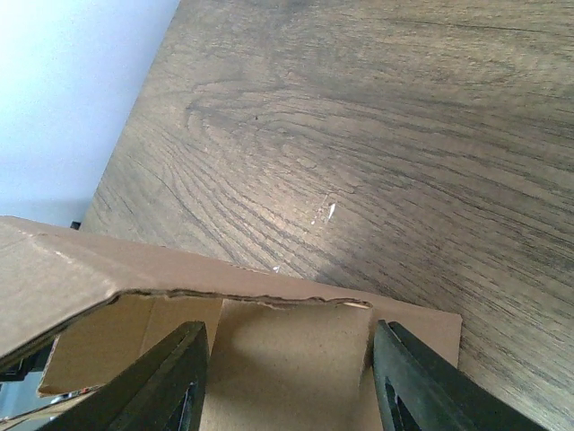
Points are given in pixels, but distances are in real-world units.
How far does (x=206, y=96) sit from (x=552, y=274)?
0.39 meters

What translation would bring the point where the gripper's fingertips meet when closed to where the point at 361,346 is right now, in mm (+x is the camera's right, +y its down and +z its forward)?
(19, 1, 0)

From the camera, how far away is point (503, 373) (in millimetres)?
157

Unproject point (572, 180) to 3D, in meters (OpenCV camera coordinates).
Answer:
(0.131, -0.016, 0.158)

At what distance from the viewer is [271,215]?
11.49 inches

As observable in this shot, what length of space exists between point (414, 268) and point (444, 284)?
0.02 metres

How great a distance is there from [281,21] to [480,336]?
335mm

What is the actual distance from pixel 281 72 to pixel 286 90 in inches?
1.01

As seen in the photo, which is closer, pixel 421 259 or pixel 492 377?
pixel 492 377

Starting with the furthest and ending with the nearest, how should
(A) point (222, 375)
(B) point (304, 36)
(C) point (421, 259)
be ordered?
(B) point (304, 36) → (C) point (421, 259) → (A) point (222, 375)

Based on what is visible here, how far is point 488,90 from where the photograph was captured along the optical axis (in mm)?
195

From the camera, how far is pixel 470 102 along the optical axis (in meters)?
0.20

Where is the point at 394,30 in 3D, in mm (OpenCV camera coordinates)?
(79, -135, 253)

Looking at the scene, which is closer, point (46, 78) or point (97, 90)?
point (46, 78)

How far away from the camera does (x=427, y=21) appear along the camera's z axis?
23.5cm

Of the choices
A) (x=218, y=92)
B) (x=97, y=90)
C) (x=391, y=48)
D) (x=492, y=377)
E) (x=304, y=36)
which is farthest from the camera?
(x=97, y=90)

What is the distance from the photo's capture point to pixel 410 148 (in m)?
0.22

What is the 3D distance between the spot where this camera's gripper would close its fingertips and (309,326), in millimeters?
12

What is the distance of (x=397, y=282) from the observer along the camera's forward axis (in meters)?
0.20

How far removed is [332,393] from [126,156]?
0.56m

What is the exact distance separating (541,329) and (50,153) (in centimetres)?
72.0

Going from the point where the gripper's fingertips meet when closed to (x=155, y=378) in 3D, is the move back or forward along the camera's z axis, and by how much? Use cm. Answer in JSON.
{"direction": "back", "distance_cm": 3.0}

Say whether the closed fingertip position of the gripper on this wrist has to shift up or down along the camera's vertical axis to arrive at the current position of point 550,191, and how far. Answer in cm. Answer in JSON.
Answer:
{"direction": "up", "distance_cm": 4.6}

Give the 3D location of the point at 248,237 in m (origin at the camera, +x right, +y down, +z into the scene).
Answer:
(-0.031, 0.019, 0.304)

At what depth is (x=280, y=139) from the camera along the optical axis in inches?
12.15

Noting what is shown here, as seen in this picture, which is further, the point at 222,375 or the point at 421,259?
the point at 421,259

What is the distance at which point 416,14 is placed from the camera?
242mm
